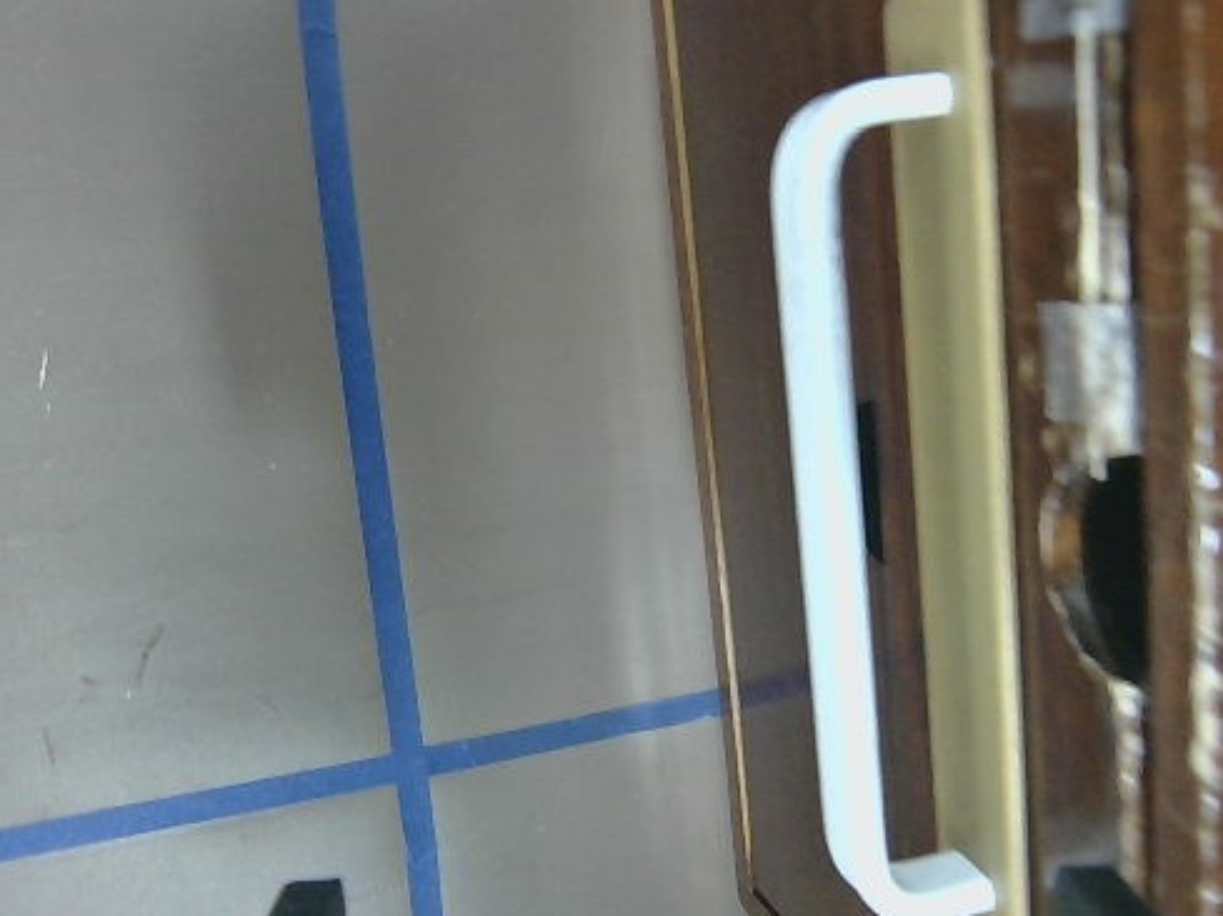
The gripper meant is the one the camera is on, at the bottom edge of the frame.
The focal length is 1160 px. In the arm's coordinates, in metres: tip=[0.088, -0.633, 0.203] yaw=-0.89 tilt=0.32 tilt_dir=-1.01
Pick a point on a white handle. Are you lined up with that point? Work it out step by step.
White handle: pixel (936, 889)
Going straight down, the gripper lands at: (435, 575)
Offset right in the image ≈ 0.072 m
Offset up in the image ≈ -0.035 m
Image right, in the arm's axes = (cos(yaw), sin(yaw)) = (cos(-0.89), sin(-0.89)) = (0.629, -0.777)
Image up, in the arm's axes = (-sin(yaw), cos(yaw)) = (0.777, 0.629)
Move = offset right * image right + offset up * image up = 0.072 * (0.629, -0.777) + (-0.035) * (0.777, 0.629) = (0.018, -0.078) m
New position = tip + move = (0.088, -0.633) + (0.018, -0.078) = (0.106, -0.711) m
Length of the move = sqrt(0.018^2 + (-0.078)^2) = 0.080 m
Lined up (within 0.02 m)? 0.080 >= 0.02, so no
